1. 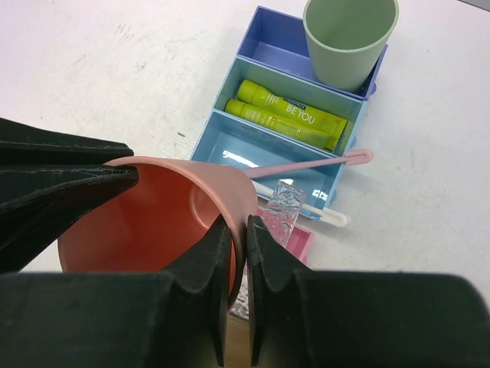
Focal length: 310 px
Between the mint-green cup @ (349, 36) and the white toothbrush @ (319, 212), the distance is 21.2cm.
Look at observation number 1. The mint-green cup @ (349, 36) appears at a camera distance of 36.0cm.
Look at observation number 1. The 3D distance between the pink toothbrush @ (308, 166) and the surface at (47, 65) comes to 42.9cm.
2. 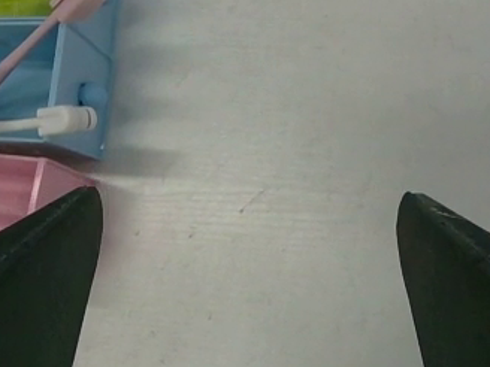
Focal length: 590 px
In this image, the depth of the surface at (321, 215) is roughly 37.6cm.
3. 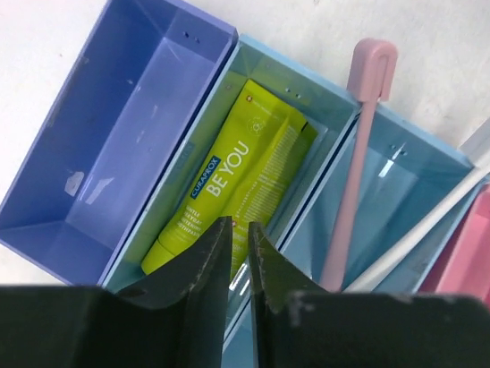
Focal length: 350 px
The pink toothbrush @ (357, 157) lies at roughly 18.3cm from the camera.
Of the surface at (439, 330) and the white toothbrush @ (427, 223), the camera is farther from the white toothbrush @ (427, 223).
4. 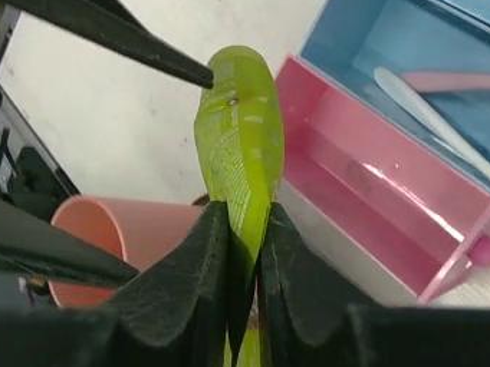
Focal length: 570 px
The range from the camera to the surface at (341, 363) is 3.8cm.
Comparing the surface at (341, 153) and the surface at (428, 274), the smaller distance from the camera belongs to the surface at (428, 274).
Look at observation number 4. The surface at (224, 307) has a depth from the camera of 10.7cm.
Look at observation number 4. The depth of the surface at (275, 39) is 47.2cm.
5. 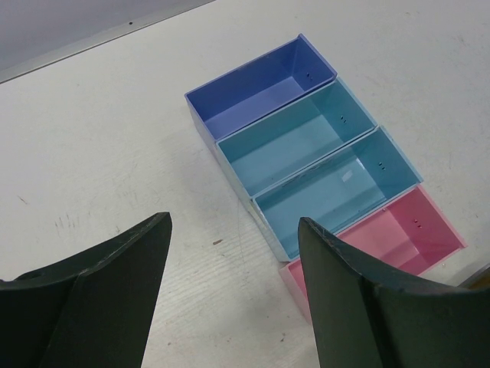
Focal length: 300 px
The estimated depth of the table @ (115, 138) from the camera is 41.0cm.
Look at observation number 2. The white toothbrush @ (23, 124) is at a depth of 33.8cm.
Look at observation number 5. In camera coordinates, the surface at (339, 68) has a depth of 44.6cm.
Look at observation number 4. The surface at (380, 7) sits 40.1cm from the camera.
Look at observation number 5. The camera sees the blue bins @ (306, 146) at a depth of 40.2cm.
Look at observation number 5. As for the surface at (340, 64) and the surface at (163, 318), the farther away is the surface at (340, 64).
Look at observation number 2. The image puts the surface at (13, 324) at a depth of 9.9cm.
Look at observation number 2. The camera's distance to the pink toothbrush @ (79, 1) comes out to 32.2cm.
